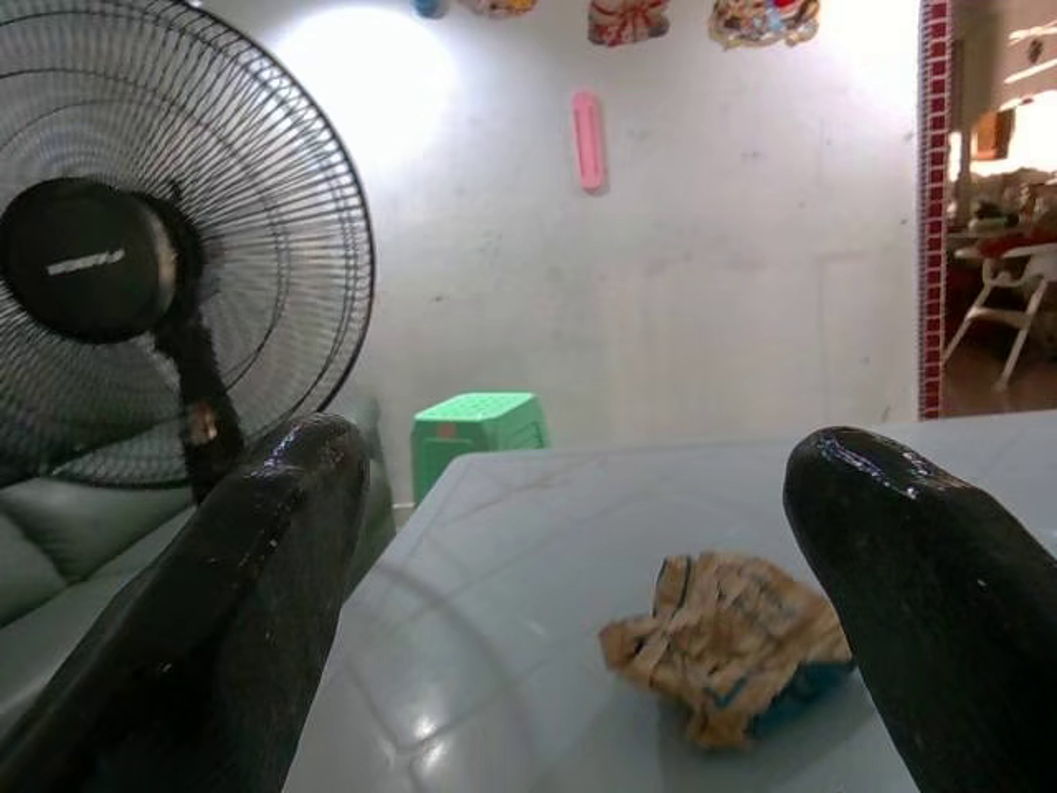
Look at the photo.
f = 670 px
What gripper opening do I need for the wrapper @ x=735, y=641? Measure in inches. Approx. 3.9in
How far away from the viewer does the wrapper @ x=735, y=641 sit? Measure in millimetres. Approx. 331mm
